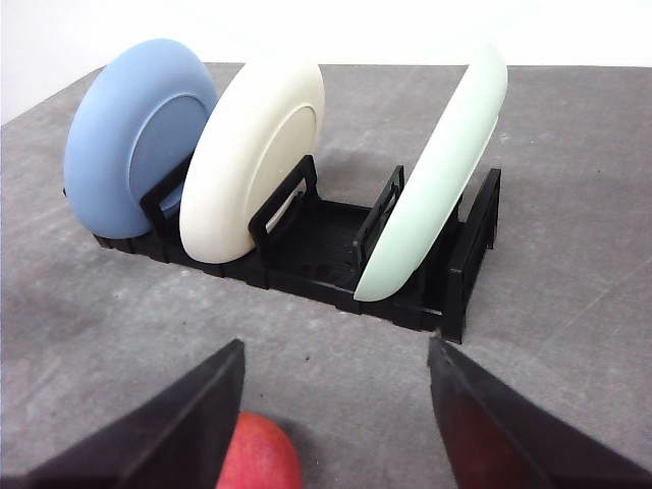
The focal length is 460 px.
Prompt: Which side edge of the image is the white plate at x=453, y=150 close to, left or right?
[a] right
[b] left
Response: [a]

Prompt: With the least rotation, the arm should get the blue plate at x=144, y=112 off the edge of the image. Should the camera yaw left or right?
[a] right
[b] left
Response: [a]

